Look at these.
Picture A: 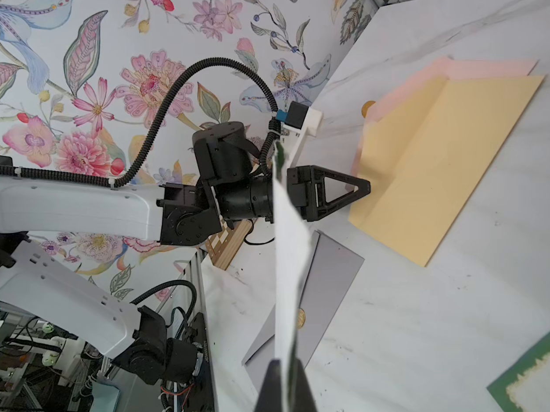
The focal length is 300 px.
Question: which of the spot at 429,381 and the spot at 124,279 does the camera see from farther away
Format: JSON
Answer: {"estimate": "spot at 124,279"}

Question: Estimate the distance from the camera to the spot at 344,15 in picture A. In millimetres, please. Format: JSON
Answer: {"estimate_mm": 704}

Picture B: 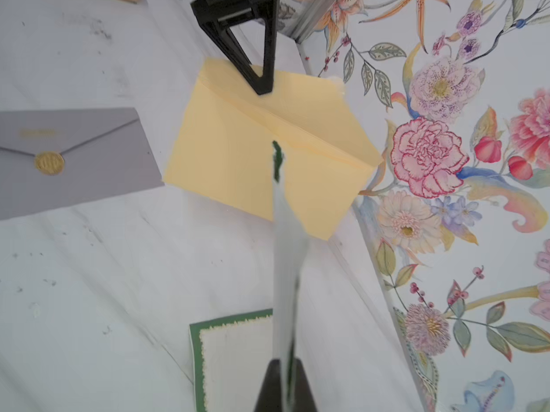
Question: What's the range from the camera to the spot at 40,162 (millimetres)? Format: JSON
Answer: {"estimate_mm": 316}

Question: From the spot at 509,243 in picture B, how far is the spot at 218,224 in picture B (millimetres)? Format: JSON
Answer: {"estimate_mm": 461}

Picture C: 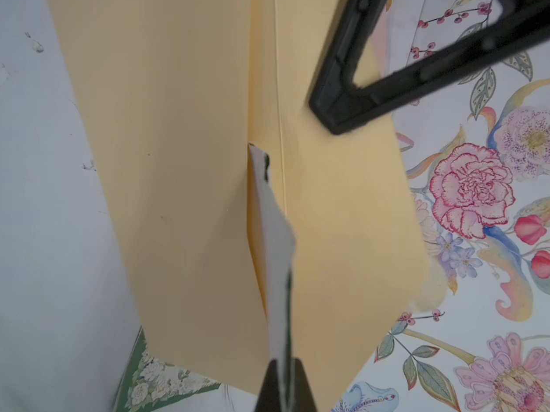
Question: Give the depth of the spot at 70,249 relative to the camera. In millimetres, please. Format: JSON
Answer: {"estimate_mm": 200}

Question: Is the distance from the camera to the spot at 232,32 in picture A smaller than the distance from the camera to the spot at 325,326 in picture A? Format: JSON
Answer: {"estimate": false}

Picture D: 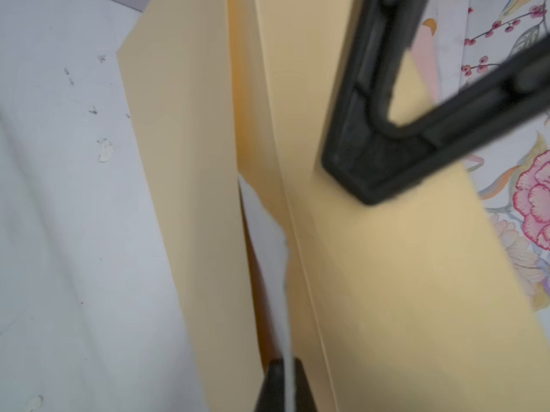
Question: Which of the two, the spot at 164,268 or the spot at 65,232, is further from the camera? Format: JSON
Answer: {"estimate": "spot at 164,268"}

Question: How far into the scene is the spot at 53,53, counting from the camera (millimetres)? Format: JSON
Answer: {"estimate_mm": 168}

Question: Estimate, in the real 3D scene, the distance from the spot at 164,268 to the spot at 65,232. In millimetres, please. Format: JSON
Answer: {"estimate_mm": 62}

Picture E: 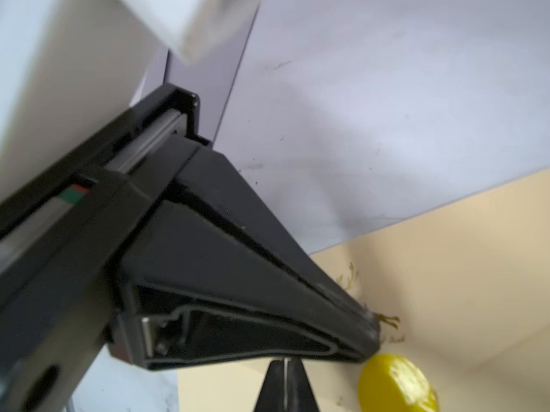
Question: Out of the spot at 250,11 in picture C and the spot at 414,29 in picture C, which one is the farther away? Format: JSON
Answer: {"estimate": "spot at 414,29 in picture C"}

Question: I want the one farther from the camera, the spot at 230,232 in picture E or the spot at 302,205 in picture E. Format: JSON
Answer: {"estimate": "spot at 302,205 in picture E"}

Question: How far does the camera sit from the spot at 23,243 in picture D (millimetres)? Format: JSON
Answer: {"estimate_mm": 162}

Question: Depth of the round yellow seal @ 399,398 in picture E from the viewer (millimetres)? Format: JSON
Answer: {"estimate_mm": 91}

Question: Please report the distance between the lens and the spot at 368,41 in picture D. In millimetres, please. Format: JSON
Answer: {"estimate_mm": 61}

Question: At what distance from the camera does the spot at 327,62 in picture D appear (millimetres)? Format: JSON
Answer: {"estimate_mm": 72}

